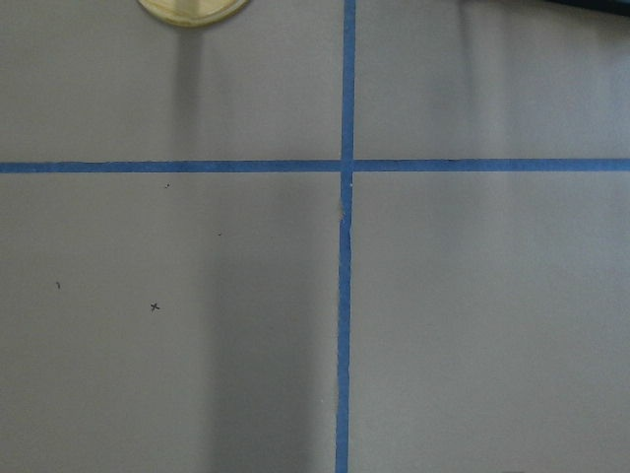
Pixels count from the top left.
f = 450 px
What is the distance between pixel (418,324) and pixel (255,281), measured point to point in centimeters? 14.2 cm.
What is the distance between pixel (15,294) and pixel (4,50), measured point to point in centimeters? 23.3 cm.
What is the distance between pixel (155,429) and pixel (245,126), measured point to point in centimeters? 27.4 cm.
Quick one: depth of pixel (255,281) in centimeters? 39.2 cm.
